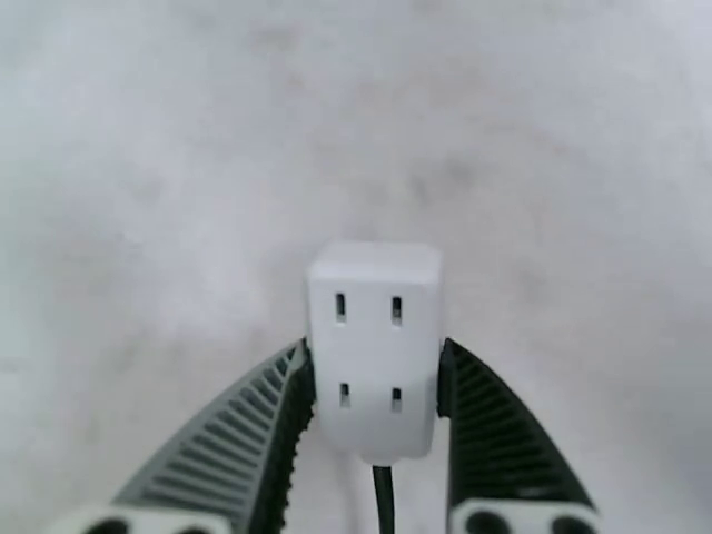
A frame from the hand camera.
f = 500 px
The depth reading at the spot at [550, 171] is 11.6 cm.
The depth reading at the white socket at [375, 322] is 10.7 cm.
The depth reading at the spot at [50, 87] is 11.5 cm.
